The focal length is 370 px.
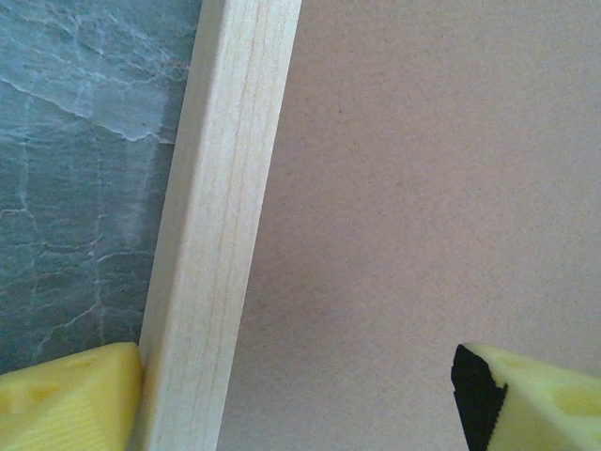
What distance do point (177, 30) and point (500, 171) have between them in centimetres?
16.2

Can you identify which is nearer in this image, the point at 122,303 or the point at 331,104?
the point at 122,303

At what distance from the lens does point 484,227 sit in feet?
0.606

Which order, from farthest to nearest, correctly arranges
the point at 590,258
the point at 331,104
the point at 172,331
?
1. the point at 590,258
2. the point at 331,104
3. the point at 172,331

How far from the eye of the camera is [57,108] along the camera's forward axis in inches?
3.47

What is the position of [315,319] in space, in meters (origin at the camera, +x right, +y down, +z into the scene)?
(0.007, 0.035, 0.137)

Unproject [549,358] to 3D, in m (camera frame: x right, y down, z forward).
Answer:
(0.172, 0.090, 0.248)

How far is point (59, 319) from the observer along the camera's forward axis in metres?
0.094

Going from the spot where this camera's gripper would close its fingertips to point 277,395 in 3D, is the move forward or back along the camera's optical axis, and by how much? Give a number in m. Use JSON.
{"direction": "forward", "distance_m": 0.039}

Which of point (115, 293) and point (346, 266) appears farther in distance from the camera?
point (346, 266)

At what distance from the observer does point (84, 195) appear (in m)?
0.093

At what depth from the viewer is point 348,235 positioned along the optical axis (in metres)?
0.140

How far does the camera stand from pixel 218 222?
0.088 metres

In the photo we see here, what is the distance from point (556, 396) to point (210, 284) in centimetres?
7.5

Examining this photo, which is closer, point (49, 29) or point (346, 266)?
point (49, 29)

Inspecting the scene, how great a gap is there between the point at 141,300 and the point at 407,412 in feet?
0.443

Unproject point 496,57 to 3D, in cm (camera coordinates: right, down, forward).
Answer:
(9.4, -7.9, 17.2)

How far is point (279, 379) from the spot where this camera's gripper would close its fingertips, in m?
0.044

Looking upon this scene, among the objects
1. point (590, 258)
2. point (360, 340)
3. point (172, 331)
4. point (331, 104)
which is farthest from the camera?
point (590, 258)

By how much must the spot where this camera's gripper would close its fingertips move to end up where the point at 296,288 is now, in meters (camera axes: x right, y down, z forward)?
(-0.001, -0.013, 0.037)

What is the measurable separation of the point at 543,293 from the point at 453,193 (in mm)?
117

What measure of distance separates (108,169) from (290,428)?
0.363 feet

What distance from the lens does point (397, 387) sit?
16.6 centimetres

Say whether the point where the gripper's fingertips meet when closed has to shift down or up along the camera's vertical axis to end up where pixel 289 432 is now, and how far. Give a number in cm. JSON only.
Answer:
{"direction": "down", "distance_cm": 4.3}

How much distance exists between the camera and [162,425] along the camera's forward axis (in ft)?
0.282

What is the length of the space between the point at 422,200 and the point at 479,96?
0.193 ft

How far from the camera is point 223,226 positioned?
0.089 meters
